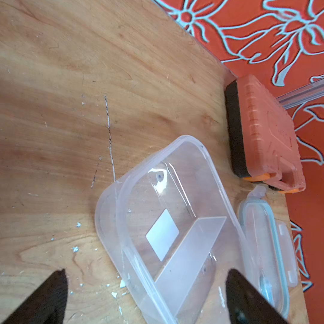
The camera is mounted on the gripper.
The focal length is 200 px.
[request] How far does the orange tool case at (265, 138) lie from the point of view of this shot? No need to be exact. Tell me briefly.
[reply] The camera is separated from the orange tool case at (265, 138) by 14 in.
[request] The gripper must shift which way to line up with the orange tool case at (265, 138), left or right? Tell me briefly.
[reply] Relative to my fingers, the orange tool case at (265, 138) is on my right.
